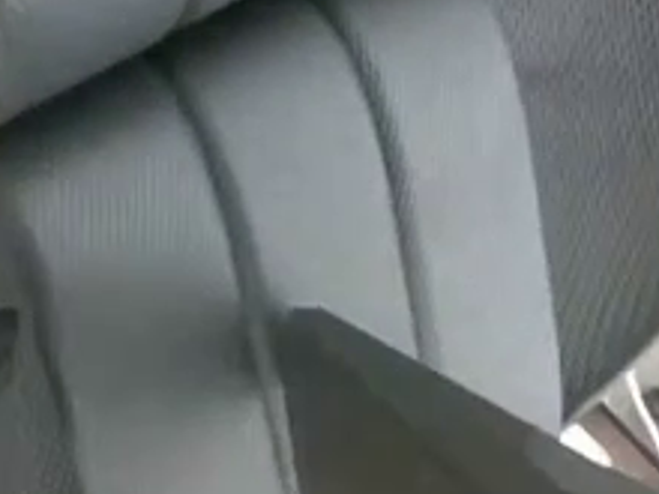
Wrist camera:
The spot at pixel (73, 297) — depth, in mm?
99 mm
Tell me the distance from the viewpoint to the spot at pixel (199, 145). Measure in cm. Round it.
10 cm
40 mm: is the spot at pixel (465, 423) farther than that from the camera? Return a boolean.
true
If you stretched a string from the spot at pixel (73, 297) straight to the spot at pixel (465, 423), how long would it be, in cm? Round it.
4 cm
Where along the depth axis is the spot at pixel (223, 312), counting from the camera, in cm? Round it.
11 cm
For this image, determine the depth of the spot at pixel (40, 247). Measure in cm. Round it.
10 cm
